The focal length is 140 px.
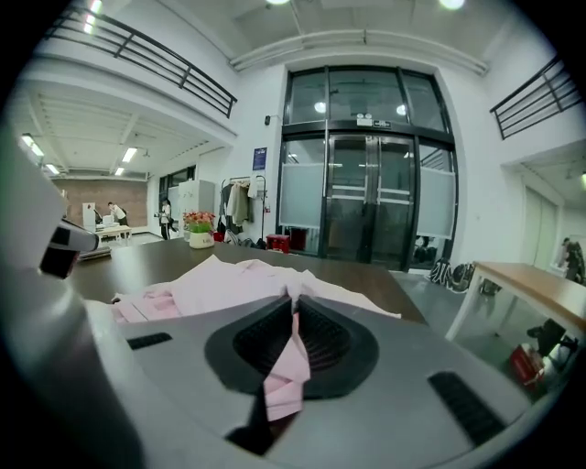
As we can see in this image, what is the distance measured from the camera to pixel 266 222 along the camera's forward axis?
100.49 inches

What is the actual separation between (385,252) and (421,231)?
77.5 cm

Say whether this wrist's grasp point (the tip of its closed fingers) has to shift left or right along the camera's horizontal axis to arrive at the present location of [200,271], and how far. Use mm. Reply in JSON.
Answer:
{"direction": "left", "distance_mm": 268}

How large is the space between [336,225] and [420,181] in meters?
1.718

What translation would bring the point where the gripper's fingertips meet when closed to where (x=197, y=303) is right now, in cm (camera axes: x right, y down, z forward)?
(-19.3, 9.9, 12.0)

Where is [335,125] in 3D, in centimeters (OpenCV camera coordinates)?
(73.9, -191.7, 214.1)

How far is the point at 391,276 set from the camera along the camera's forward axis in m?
0.420

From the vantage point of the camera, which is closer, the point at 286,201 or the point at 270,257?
the point at 270,257

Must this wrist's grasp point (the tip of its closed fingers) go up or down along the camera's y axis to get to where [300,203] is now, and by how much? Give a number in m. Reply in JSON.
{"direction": "up", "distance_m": 0.543}

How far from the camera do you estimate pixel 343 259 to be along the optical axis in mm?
2450

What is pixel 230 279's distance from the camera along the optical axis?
0.356 meters

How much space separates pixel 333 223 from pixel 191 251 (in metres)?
2.234

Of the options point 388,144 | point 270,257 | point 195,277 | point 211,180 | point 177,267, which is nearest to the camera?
point 195,277

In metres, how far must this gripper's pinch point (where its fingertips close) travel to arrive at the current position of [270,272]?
0.343

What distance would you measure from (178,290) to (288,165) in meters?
2.793

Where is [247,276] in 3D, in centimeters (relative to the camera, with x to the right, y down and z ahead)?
(-14.4, 14.2, 39.2)

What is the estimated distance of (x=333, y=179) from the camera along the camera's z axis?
2355 millimetres

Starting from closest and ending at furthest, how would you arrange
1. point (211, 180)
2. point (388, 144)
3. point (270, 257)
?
point (270, 257)
point (388, 144)
point (211, 180)

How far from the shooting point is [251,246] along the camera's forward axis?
2.123 meters

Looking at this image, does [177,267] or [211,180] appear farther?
[211,180]

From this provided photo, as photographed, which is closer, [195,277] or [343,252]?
[195,277]

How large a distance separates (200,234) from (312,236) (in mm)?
2218

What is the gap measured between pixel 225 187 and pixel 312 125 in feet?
6.608

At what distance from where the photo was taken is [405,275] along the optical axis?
196.5 cm

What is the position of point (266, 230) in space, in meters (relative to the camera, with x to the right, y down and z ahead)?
(-0.542, 0.026, 2.585)

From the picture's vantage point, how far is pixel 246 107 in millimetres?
2427

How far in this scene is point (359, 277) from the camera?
0.425 meters
